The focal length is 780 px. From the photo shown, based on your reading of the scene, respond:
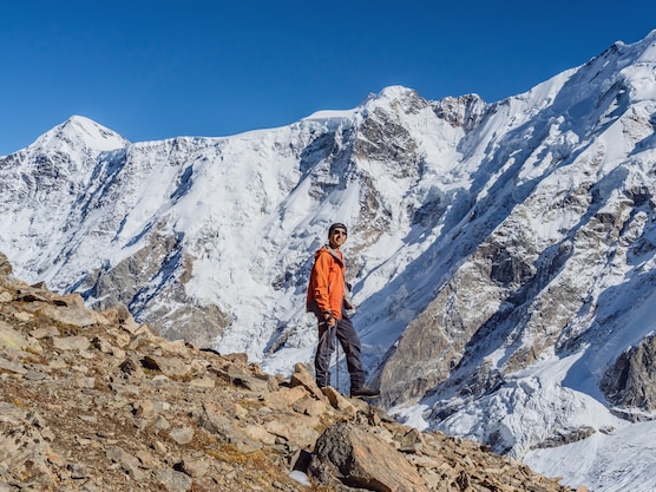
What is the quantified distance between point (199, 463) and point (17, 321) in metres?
5.37

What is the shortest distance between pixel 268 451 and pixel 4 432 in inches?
141

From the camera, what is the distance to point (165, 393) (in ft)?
37.1

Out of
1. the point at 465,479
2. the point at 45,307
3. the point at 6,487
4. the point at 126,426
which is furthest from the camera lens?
the point at 45,307

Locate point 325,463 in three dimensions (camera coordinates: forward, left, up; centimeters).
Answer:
(1016, 4, -283)

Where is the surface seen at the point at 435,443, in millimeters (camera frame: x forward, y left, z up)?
(14001, -1938, -3539)

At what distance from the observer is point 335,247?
47.5ft

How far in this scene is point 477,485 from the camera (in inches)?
466

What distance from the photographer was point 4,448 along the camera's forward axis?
25.6 feet

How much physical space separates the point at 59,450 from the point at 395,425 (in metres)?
7.05

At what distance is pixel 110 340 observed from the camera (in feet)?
44.5

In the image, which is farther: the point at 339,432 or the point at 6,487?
the point at 339,432

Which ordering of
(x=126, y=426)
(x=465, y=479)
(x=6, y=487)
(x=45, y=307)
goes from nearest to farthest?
(x=6, y=487) → (x=126, y=426) → (x=465, y=479) → (x=45, y=307)

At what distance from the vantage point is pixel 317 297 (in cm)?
1409

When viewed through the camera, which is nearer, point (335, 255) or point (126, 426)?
point (126, 426)

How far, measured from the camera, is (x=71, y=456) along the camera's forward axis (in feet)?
27.5

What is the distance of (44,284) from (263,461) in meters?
8.39

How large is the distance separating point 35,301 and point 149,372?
3.05m

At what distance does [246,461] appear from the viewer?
9.82 metres

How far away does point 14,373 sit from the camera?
1033 cm

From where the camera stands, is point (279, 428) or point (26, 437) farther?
point (279, 428)

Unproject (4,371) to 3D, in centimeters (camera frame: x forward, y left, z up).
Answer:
(1030, 429, -166)

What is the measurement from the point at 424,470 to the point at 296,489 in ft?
8.14
